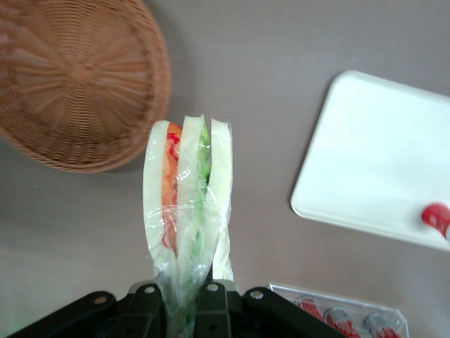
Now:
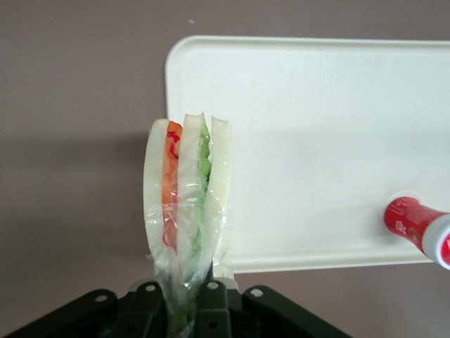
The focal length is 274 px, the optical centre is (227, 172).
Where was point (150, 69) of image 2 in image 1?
[319, 83]
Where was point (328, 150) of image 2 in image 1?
[405, 160]
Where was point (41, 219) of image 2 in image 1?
hidden
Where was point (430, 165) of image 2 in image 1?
out of view
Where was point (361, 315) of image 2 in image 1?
[385, 270]
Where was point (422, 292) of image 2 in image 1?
[428, 266]
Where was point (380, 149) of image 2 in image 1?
[437, 168]
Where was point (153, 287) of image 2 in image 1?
on the gripper
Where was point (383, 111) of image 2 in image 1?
[448, 145]
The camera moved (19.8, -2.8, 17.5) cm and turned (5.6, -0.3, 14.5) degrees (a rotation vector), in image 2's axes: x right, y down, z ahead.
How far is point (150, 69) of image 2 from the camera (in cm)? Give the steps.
Match in image 1: (319, 83)
Lens distortion: small
With the camera's turn undone = (319, 83) rotated by (-5.6, 0.3, -14.5) degrees = (297, 92)
Parallax in x = 297 - 150 = 147 px
Pixels from centre = 297 - 227 = 70 px
Depth = (focal length * move right - pixels from centre * move ahead) / parallax = (274 * 19.8 - 70 * 17.5) / 147 = (5425.2 - 1225) / 147 = 4200.2 / 147 = 28.6 cm
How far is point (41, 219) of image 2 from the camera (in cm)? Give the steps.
Match in image 1: hidden, so can't triangulate
Depth ≈ 31.2 cm
